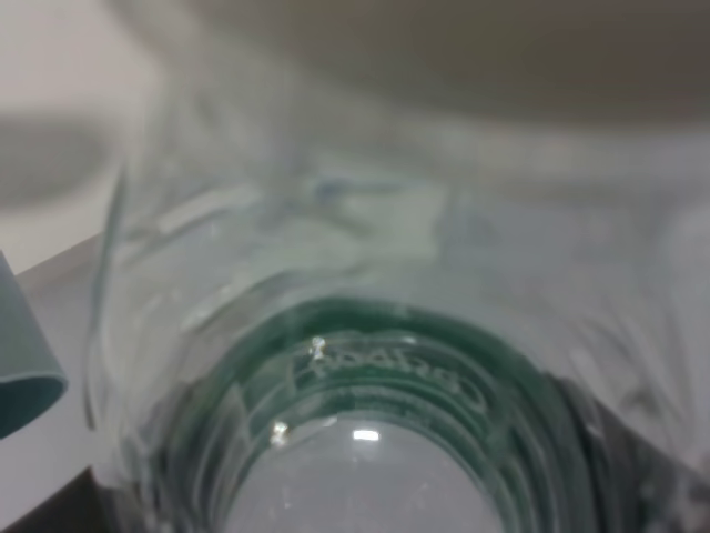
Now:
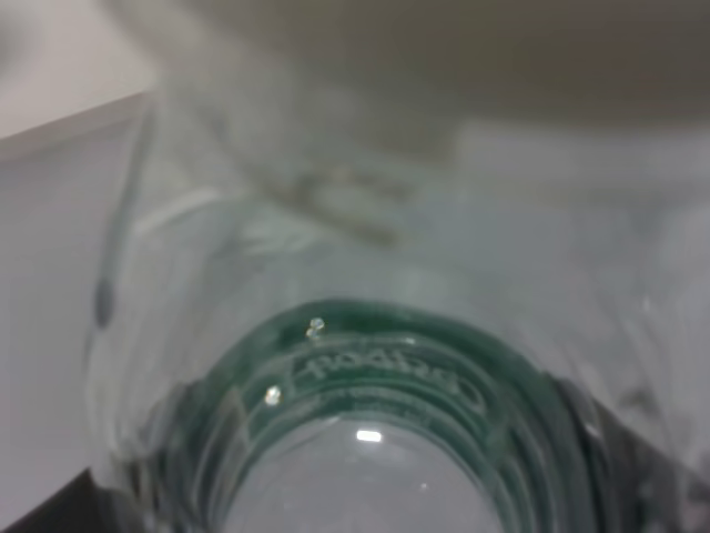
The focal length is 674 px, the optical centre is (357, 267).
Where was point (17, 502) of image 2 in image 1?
out of view
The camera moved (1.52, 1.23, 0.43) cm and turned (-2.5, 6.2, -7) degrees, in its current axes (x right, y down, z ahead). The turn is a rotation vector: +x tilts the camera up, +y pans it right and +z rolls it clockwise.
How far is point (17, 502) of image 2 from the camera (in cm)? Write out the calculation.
Match in image 1: out of view, so can't triangulate
Estimated depth ≈ 34.4 cm
